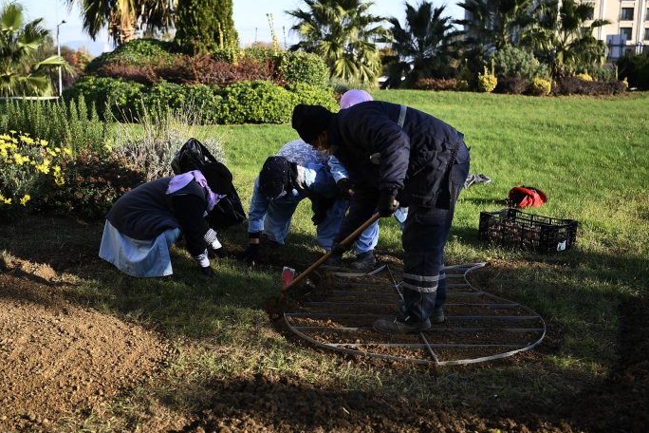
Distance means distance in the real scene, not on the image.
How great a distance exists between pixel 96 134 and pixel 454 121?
30.5 feet

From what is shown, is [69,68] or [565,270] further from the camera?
[69,68]

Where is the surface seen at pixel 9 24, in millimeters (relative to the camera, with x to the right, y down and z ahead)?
(-8171, -4977, 16662)

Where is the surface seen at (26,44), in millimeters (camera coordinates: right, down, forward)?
(-8264, -4770, 17832)

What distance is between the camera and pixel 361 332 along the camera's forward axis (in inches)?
175

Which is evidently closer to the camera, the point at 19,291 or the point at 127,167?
the point at 19,291

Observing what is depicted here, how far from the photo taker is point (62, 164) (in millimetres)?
6949

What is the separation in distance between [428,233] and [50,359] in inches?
94.6

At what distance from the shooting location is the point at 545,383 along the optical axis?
3.77 m

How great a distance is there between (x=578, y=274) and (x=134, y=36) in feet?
63.3

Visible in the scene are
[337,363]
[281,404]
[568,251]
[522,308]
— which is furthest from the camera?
[568,251]

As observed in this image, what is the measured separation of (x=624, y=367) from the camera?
3.95 m

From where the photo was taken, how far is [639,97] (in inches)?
980

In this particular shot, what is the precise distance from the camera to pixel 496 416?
11.0 feet

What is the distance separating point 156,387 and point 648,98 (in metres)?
25.3

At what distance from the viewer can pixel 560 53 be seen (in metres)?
28.2

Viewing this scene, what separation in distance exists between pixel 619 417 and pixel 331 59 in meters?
20.5

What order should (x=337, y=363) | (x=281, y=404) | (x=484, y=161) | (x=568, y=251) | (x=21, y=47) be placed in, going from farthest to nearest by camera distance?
(x=21, y=47) → (x=484, y=161) → (x=568, y=251) → (x=337, y=363) → (x=281, y=404)

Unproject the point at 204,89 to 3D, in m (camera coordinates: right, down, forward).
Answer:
(-2.49, -2.63, 13.48)

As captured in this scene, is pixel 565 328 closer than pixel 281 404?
No

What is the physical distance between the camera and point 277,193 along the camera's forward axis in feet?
18.4

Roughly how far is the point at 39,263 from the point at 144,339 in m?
1.78

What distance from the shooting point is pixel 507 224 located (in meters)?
6.44
